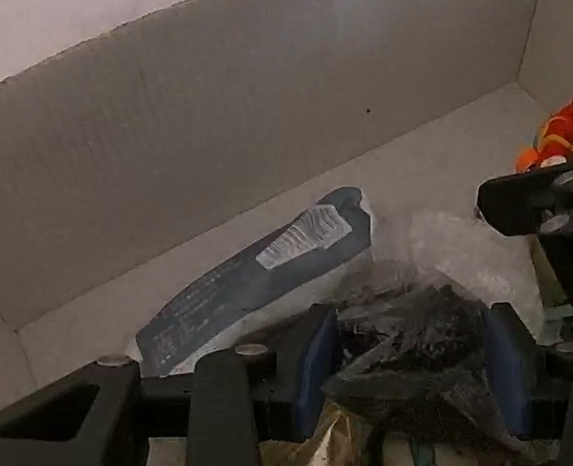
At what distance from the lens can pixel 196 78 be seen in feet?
0.685

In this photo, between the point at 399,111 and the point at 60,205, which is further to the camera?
the point at 399,111

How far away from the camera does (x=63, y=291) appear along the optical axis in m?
0.245

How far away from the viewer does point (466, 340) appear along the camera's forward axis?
0.132 meters

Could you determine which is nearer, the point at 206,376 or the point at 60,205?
the point at 206,376

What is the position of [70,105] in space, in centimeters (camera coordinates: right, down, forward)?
(-7.0, -3.8, 18.9)

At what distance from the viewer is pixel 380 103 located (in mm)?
264

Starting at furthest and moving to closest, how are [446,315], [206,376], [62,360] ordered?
[62,360] → [446,315] → [206,376]

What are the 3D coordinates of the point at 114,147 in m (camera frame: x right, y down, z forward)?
(-0.060, -0.028, 0.210)

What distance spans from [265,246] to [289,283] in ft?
0.051

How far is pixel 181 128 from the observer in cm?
22.0

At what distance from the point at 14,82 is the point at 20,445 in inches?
5.14

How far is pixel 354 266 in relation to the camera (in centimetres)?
17.9

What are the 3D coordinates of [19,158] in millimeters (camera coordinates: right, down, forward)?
(-88, -22, 191)

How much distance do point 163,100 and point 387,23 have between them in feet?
0.304

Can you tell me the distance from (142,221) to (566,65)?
0.199 m

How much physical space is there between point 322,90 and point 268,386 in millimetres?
161

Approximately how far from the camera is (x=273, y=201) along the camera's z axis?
27.3cm

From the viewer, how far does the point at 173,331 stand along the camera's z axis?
194 mm

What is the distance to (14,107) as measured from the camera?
17.8 cm

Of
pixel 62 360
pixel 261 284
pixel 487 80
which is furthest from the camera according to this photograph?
pixel 487 80

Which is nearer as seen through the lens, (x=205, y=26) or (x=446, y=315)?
(x=446, y=315)

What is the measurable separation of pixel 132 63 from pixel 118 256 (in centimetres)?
8.7
